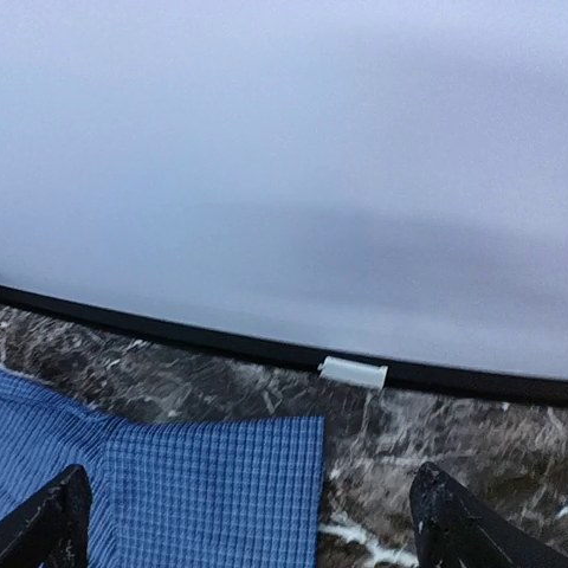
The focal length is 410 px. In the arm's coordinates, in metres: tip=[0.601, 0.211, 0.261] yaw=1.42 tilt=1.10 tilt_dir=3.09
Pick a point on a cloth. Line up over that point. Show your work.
Cloth: pixel (221, 494)
Where the gripper would land: (308, 526)
Gap right in the image ~ -0.068 m
Gap up in the image ~ 0.029 m
Image right, in the arm's axes = (cos(yaw), sin(yaw)) = (cos(1.42), sin(1.42)) = (0.150, 0.989)
Image up, in the arm's axes = (-sin(yaw), cos(yaw)) = (-0.989, 0.150)
Move = gap right * image right + gap up * image up = -0.068 * (0.150, 0.989) + 0.029 * (-0.989, 0.150) = (-0.039, -0.063) m
Target = tip + move = (0.601, 0.211) + (-0.039, -0.063) = (0.562, 0.148) m
Distance to move = sqrt((-0.039)**2 + (-0.063)**2) = 0.074 m
Already lined up (within 0.02 m)? 0.074 >= 0.02, so no
